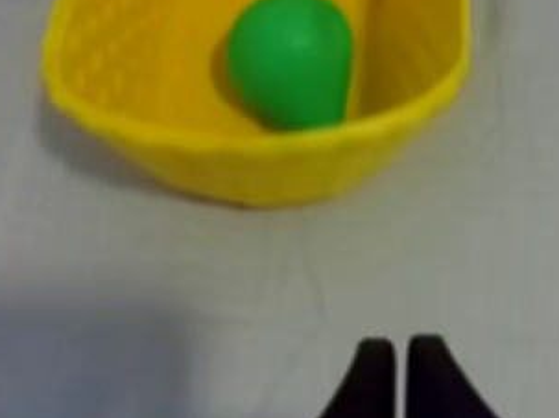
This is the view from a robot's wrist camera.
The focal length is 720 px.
Input: Give a pixel on a yellow basket, and its distance along the optical axis in metres.
Output: [255, 177], 0.329 m
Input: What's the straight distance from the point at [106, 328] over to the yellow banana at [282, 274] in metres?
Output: I can't spot any yellow banana.
